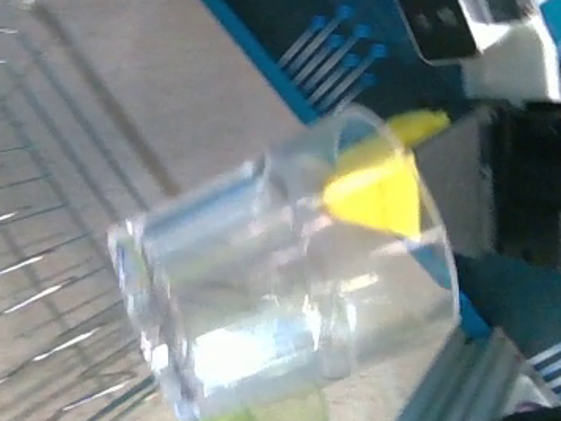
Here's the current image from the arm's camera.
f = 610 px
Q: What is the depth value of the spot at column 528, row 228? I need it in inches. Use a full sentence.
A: Looking through the camera, the spot at column 528, row 228 is about 9.9 inches away.
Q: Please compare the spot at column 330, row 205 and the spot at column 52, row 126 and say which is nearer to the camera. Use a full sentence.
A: In this photo, of the spot at column 330, row 205 and the spot at column 52, row 126, the one closer to the camera is the spot at column 330, row 205.
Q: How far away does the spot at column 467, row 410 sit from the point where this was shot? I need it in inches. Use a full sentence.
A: From the viewpoint of this photo, the spot at column 467, row 410 is 27.4 inches away.
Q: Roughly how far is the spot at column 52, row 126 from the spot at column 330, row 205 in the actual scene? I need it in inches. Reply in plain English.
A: Straight-line distance, the spot at column 52, row 126 to the spot at column 330, row 205: 17.6 inches.
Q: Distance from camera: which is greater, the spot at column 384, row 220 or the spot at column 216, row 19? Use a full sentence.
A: Given the spot at column 384, row 220 and the spot at column 216, row 19, the farther one from the lens is the spot at column 216, row 19.
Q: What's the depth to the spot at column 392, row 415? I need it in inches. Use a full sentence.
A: The depth of the spot at column 392, row 415 is 24.4 inches.
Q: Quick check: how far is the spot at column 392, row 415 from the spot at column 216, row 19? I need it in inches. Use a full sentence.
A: Measured point to point, the spot at column 392, row 415 and the spot at column 216, row 19 are 22.3 inches apart.
